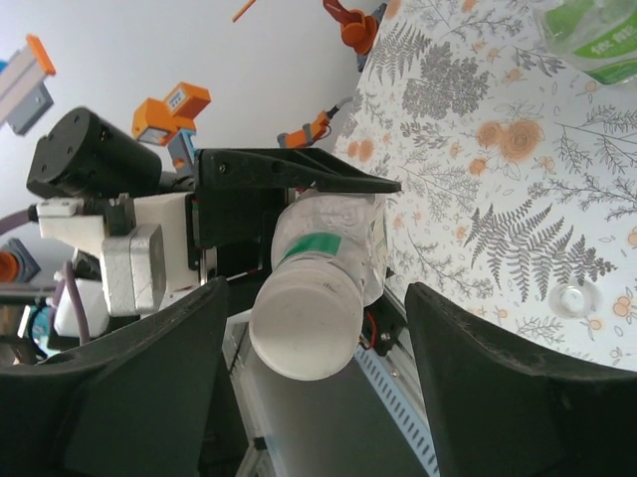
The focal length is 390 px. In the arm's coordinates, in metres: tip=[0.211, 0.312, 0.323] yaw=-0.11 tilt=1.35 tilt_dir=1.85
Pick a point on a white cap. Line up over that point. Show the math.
White cap: pixel (305, 320)
Going straight down, the gripper lands at: (315, 287)
Error right in the picture ≈ 0.008 m, after correcting for the viewing angle (in raw pixels, the point is left of the landing spot)
Error up in the picture ≈ -0.013 m
Picture right, in the arm's axes = (cos(yaw), sin(yaw)) = (cos(-0.11), sin(-0.11)) = (0.994, -0.110)
Picture up, in the arm's axes = (-sin(yaw), cos(yaw)) = (0.110, 0.994)
Move = error right · picture right + error up · picture up = 0.008 · (0.994, -0.110) + (-0.013) · (0.110, 0.994) = (0.007, -0.014) m
Target = tip + move = (0.211, 0.312) + (0.007, -0.014) = (0.218, 0.298) m
Distance to move = √(0.007² + (-0.014)²) = 0.016 m
Lined up to begin with (within 0.02 m)? 0.016 < 0.02, so yes
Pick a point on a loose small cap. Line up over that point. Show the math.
Loose small cap: pixel (572, 296)
Going straight down, the gripper lands at: (315, 287)
Error right in the picture ≈ -0.061 m, after correcting for the viewing angle (in raw pixels, the point is right of the landing spot)
Error up in the picture ≈ 0.019 m, after correcting for the viewing angle (in raw pixels, the point is below the landing spot)
Picture right, in the arm's axes = (cos(yaw), sin(yaw)) = (cos(-0.11), sin(-0.11)) = (0.994, -0.110)
Picture up, in the arm's axes = (-sin(yaw), cos(yaw)) = (0.110, 0.994)
Move = error right · picture right + error up · picture up = -0.061 · (0.994, -0.110) + 0.019 · (0.110, 0.994) = (-0.059, 0.026) m
Target = tip + move = (0.211, 0.312) + (-0.059, 0.026) = (0.152, 0.338) m
Distance to move = √((-0.059)² + 0.026²) = 0.064 m
Lined up to begin with (within 0.02 m)? 0.064 ≥ 0.02, so no
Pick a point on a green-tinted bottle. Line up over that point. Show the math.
Green-tinted bottle: pixel (597, 40)
Going straight down, the gripper lands at: (315, 287)
Error right in the picture ≈ 0.032 m
Error up in the picture ≈ 0.188 m
Picture right, in the arm's axes = (cos(yaw), sin(yaw)) = (cos(-0.11), sin(-0.11)) = (0.994, -0.110)
Picture up, in the arm's axes = (-sin(yaw), cos(yaw)) = (0.110, 0.994)
Move = error right · picture right + error up · picture up = 0.032 · (0.994, -0.110) + 0.188 · (0.110, 0.994) = (0.052, 0.183) m
Target = tip + move = (0.211, 0.312) + (0.052, 0.183) = (0.263, 0.495) m
Distance to move = √(0.052² + 0.183²) = 0.190 m
Lined up to begin with (within 0.02 m)? 0.190 ≥ 0.02, so no
